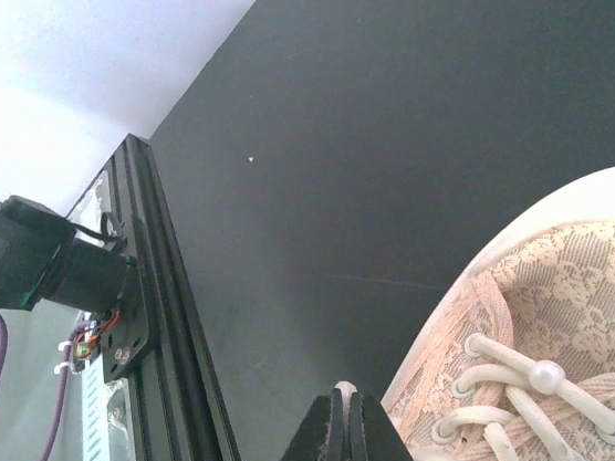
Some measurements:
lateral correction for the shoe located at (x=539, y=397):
right
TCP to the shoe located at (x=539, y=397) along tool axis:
25 mm
